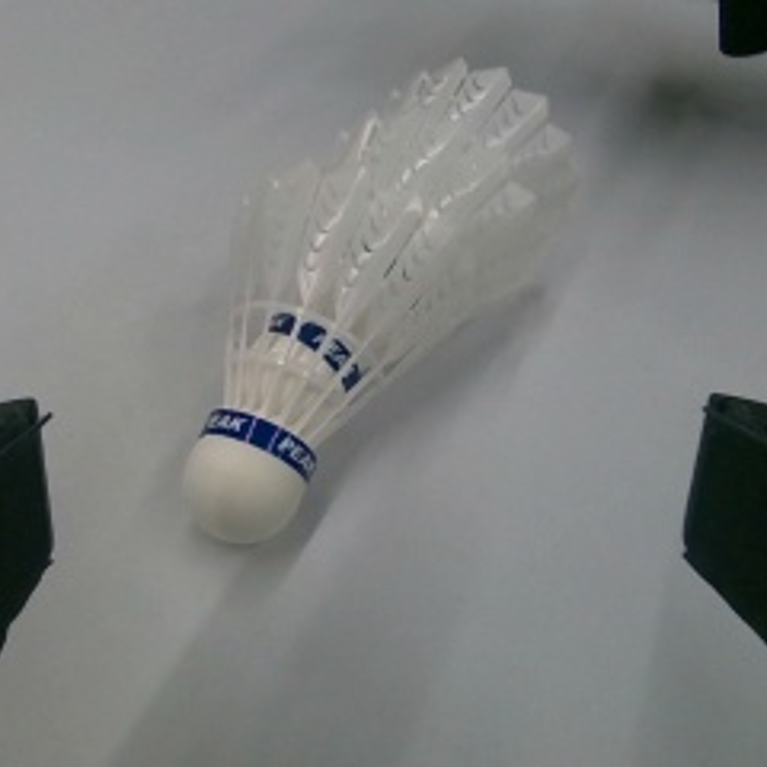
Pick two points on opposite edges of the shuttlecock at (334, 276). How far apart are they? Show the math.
True size ≈ 5.2 cm
Edges: (257, 201), (417, 357)
Size in pixels = √((417 - 257)² + (357 - 201)²) = 223 px
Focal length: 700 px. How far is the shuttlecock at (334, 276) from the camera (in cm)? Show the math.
Distance = focal length · true size / size in pixels = 700 · 5.2 / 223 = 16.3 cm
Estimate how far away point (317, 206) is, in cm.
15.3
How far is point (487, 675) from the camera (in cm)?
13.6
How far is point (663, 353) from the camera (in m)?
0.195
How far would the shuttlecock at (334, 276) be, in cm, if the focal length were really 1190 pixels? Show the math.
Distance = focal length · true size / size in pixels = 1190 · 5.2 / 223 = 27.7 cm
